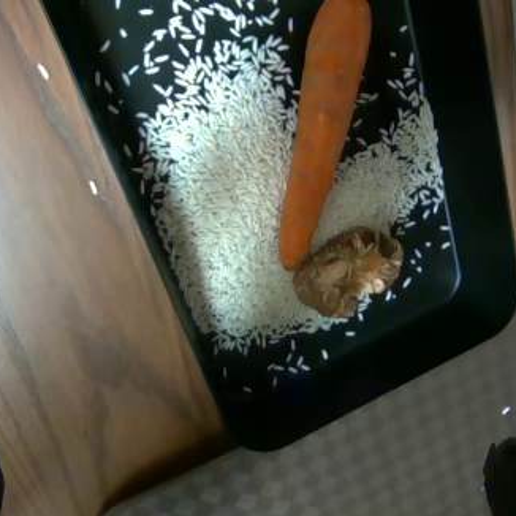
What's the move from fingertips to the carrot at (x=342, y=26), per gripper axis?
A: 4 cm to the left; 8 cm down; 19 cm forward B: 4 cm to the right; 8 cm down; 19 cm forward C: 4 cm to the right; 8 cm up; 19 cm forward D: 4 cm to the left; 8 cm up; 19 cm forward
=> C
For alignment with the shallow black tray at (x=420, y=330), would you move the gripper left or right?
A: left B: right
=> B
Quick check: fingertips to the shallow black tray at (x=420, y=330), along the approach axis, how far?
A: 21 cm B: 44 cm
=> A
